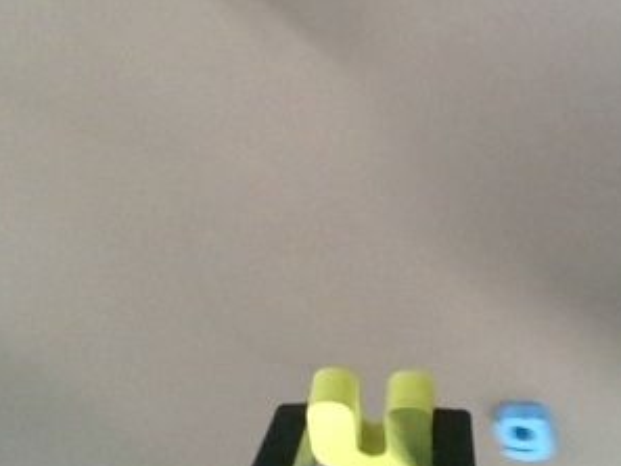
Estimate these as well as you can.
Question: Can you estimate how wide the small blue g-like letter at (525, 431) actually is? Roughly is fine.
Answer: About 1 inch.

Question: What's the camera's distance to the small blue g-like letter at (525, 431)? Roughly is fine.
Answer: Looks like 15 inches.

